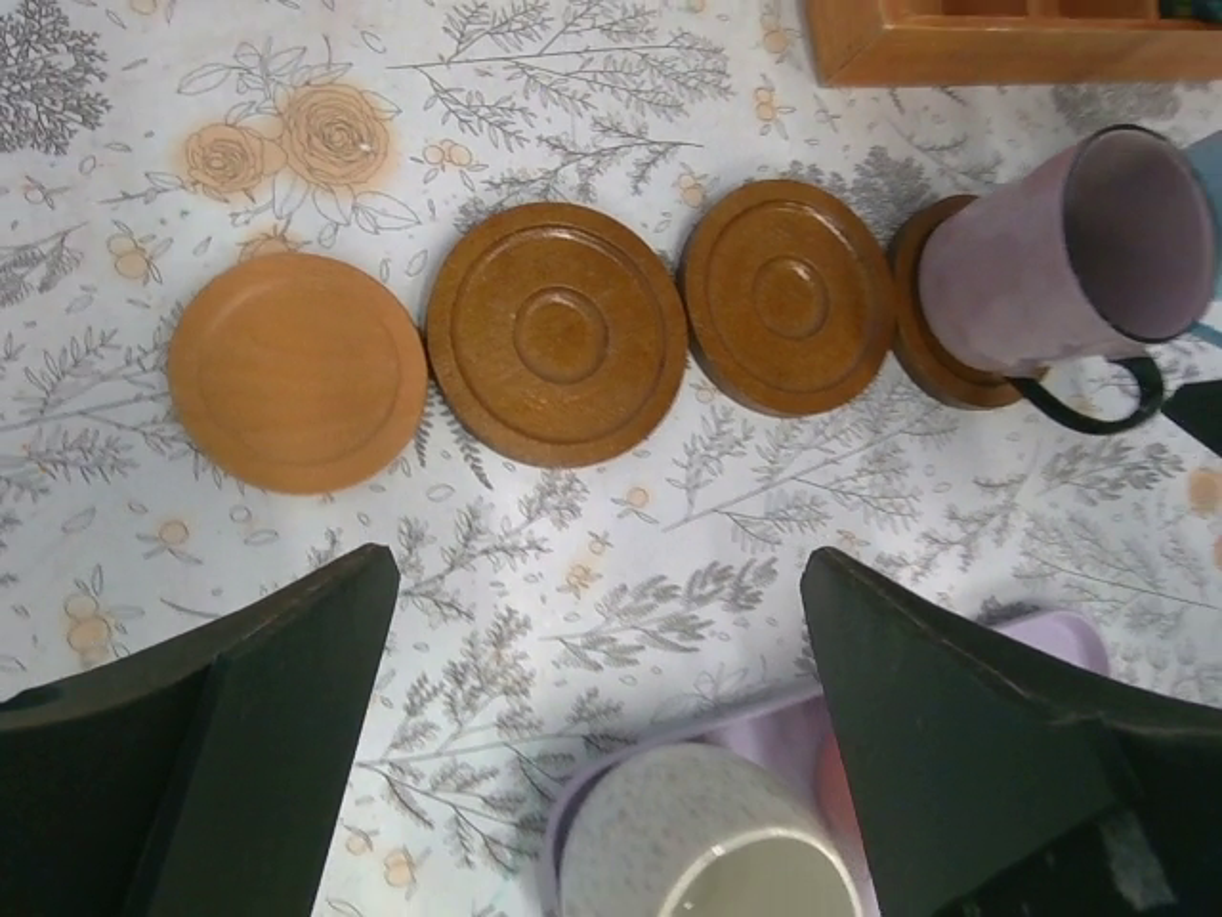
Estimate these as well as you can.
(1) Grasp planning: width of the brown coaster at pixel (298,373)?
1) 49 millimetres
2) 15 millimetres
3) 28 millimetres
4) 89 millimetres
Solution: 4) 89 millimetres
(2) which is nearer, the cream-white cup at pixel (690,831) or the brown coaster at pixel (298,373)
1) the brown coaster
2) the cream-white cup
Solution: 2) the cream-white cup
